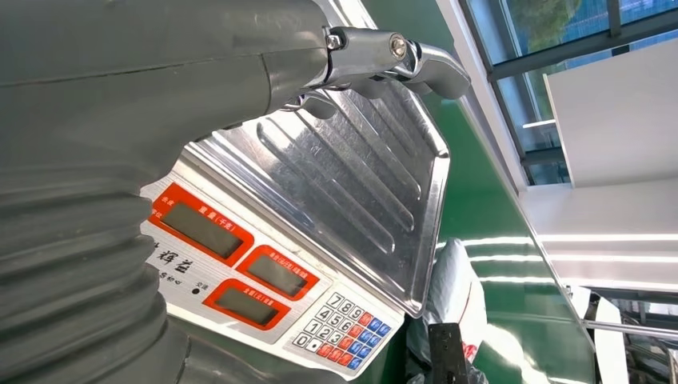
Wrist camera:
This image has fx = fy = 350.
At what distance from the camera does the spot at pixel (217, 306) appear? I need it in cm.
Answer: The distance between the lens and the spot at pixel (217, 306) is 21.6 centimetres.
